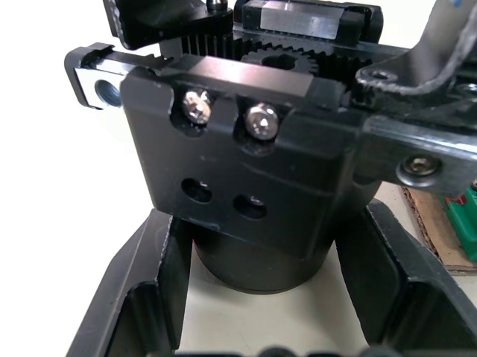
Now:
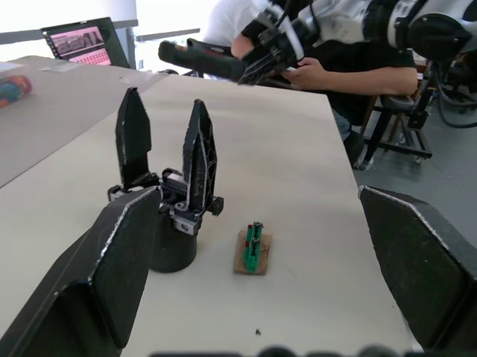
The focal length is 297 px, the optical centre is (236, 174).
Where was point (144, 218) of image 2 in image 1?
on the gripper
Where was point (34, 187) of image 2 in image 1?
out of view
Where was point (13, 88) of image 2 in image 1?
out of view
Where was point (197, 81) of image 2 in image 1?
out of view
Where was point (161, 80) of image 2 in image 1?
out of view
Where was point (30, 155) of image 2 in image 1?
out of view
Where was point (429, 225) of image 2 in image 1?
on the gripper
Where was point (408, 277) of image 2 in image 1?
on the gripper
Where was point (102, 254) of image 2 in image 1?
on the gripper
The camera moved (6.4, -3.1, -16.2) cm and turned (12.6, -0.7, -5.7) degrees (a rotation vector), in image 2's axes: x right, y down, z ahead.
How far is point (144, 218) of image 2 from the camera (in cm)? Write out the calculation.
Match in image 1: it moves with the camera, so can't triangulate
Estimated depth: about 8.5 cm
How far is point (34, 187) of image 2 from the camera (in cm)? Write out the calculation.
Match in image 1: out of view, so can't triangulate
Estimated depth: about 32.7 cm
